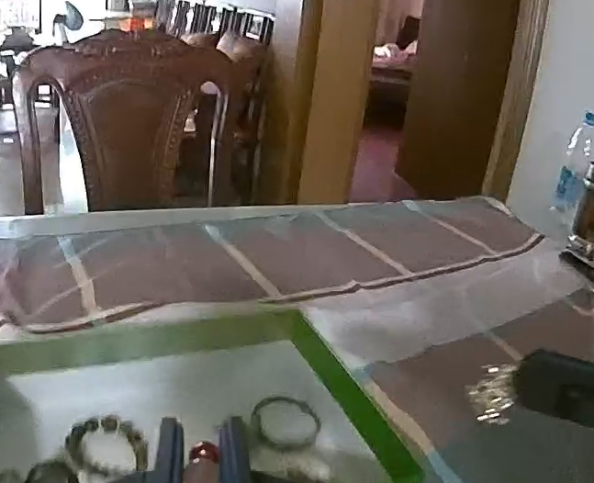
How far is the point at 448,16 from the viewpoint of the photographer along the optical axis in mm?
3217

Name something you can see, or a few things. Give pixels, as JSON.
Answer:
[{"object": "green tray", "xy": [366, 391]}]

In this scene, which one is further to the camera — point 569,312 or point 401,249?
point 401,249

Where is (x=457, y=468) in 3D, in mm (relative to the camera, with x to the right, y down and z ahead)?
(144, 189, 444)

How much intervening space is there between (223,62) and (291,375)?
759mm

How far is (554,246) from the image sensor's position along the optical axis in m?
0.895

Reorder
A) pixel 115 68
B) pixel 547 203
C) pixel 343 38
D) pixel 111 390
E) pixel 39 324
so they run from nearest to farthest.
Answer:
1. pixel 111 390
2. pixel 39 324
3. pixel 115 68
4. pixel 547 203
5. pixel 343 38

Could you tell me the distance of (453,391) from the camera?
1.765 feet

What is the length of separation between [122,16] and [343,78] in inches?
133.89

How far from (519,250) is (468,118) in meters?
2.555

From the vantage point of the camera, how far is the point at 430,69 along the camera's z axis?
3.413 m

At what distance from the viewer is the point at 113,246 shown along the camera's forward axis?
2.251ft

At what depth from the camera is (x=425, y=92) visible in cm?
346.5

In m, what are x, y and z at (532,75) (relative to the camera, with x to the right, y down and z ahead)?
(0.602, -0.416, 1.291)

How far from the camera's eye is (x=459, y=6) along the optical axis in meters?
3.143

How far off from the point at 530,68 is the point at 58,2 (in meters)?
5.239

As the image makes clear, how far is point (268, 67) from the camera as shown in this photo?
264.7cm

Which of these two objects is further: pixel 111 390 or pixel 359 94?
pixel 359 94
